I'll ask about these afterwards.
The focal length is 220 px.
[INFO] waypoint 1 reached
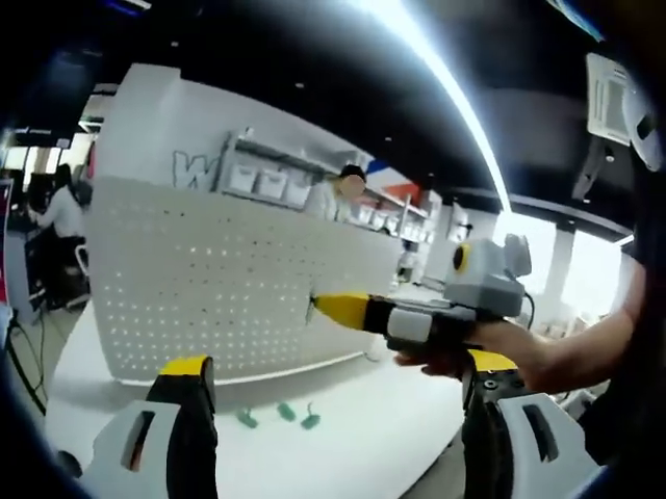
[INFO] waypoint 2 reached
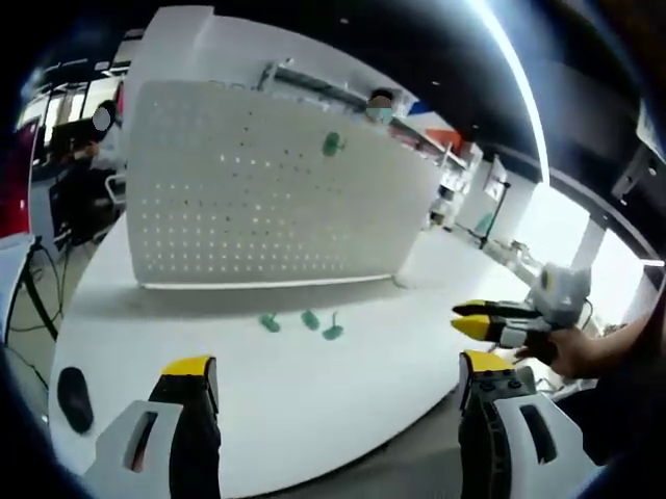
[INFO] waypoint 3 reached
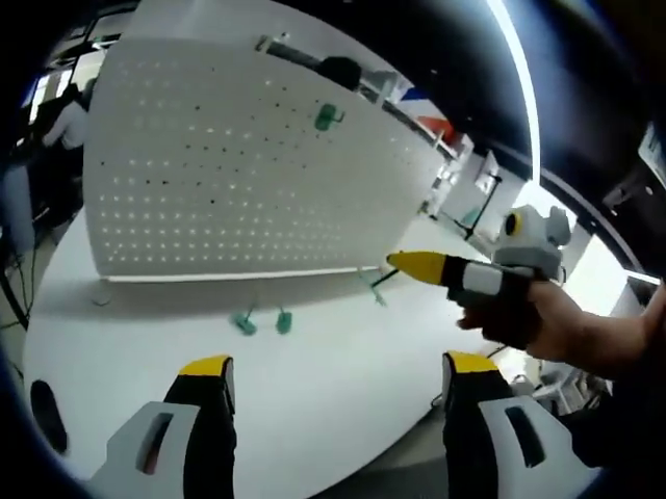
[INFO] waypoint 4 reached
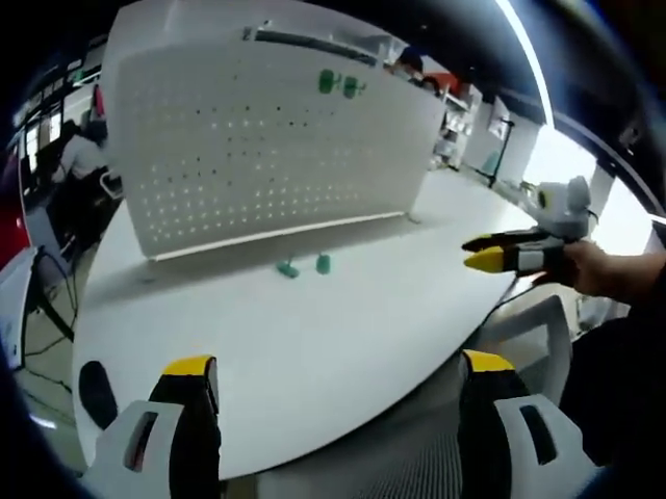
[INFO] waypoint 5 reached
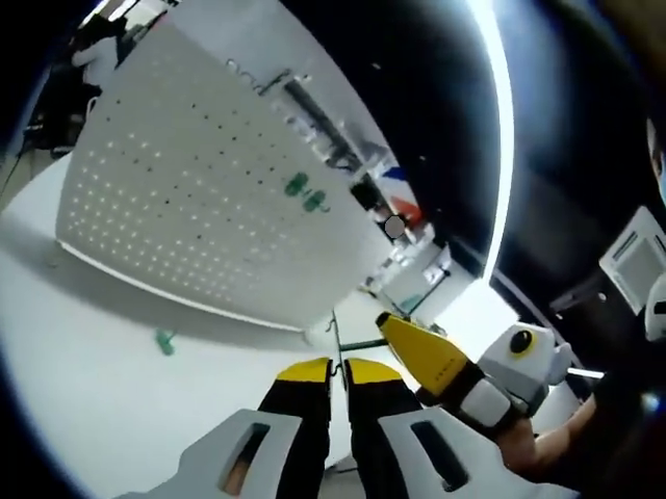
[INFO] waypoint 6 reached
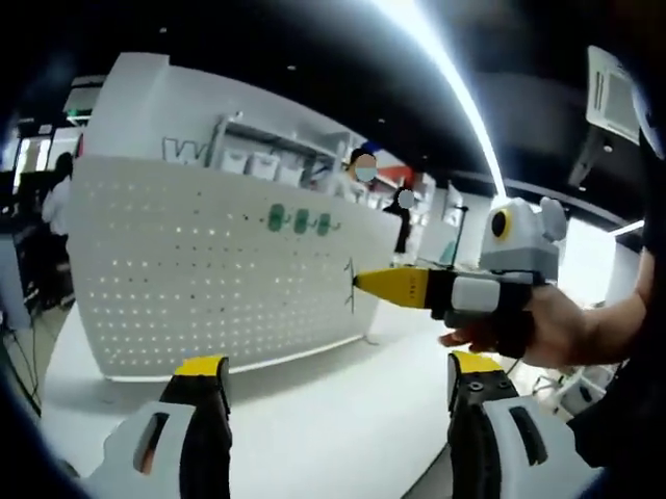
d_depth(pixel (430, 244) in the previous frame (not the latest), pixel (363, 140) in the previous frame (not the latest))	2.377 m
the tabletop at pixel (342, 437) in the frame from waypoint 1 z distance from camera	0.310 m
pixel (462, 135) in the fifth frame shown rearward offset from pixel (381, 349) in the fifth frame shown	1.029 m
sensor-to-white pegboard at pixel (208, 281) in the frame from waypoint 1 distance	0.316 m
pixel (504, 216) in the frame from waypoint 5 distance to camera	2.255 m
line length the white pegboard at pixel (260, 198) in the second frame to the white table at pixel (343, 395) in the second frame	0.353 m
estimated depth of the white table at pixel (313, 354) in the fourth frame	0.272 m
